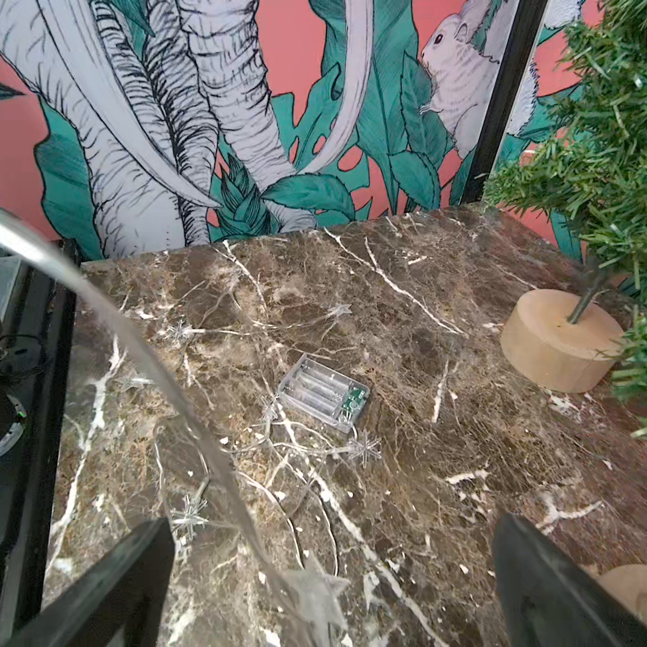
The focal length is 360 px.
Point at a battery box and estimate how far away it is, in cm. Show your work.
Position in the image: (325, 399)
Edge pixels: (285, 374), (360, 414)
Size in pixels = √((360 - 285)² + (414 - 374)²) = 85 px
Actual size ≈ 8.2 cm
Distance = focal length · actual size / size in pixels = 360 · 8.2 / 85 = 34.7 cm
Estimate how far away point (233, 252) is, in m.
0.526
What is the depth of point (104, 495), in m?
0.281
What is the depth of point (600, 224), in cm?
26.3
